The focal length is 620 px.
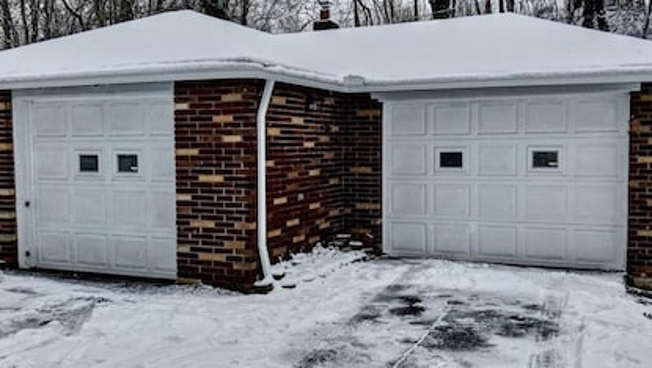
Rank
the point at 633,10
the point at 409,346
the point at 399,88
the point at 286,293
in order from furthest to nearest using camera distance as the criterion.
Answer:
the point at 633,10 → the point at 399,88 → the point at 286,293 → the point at 409,346

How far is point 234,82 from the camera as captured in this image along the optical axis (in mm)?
6656

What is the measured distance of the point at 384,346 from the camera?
201 inches

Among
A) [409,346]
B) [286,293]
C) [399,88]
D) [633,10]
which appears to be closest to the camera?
[409,346]

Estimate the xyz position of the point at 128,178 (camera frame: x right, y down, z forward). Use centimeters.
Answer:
(-237, -7, 753)

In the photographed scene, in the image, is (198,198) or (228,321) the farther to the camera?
(198,198)

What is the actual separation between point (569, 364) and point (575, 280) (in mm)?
2645

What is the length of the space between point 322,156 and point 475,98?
215 centimetres

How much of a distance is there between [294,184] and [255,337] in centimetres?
272

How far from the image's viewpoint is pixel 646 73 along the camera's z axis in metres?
6.76

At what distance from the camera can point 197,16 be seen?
29.4ft

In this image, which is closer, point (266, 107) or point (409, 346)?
point (409, 346)

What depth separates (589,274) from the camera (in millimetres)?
7429

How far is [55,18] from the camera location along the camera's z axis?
69.1 ft

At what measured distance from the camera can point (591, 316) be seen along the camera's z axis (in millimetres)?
5789

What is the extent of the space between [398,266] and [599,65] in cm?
341

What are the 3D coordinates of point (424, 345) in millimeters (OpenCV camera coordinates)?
(814, 1323, 5130)

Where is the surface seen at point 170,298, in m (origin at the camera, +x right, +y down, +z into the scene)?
(-1.62, 1.19, 6.56)

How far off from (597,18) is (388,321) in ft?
48.2

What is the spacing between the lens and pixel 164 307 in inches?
243

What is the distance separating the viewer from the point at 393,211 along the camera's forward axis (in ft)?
28.8

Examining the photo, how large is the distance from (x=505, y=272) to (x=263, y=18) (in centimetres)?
1663

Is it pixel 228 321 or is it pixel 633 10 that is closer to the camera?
pixel 228 321
